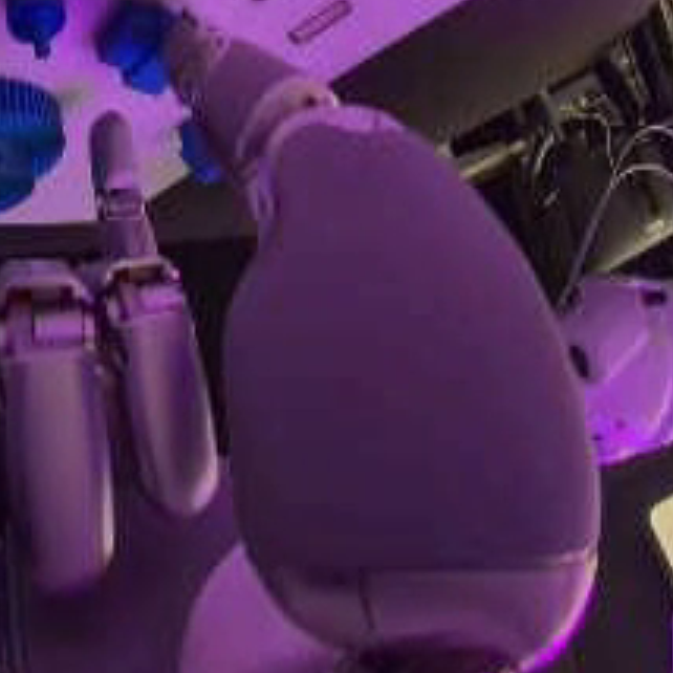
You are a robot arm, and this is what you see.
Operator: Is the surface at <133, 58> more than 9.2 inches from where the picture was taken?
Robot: No.
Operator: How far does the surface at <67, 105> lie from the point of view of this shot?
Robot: Roughly 4.6 inches.
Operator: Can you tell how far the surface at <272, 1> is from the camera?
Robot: Roughly 4.4 inches.
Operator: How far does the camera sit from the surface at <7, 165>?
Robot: Roughly 3.9 inches.
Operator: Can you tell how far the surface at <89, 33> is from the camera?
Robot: Roughly 3.6 inches.
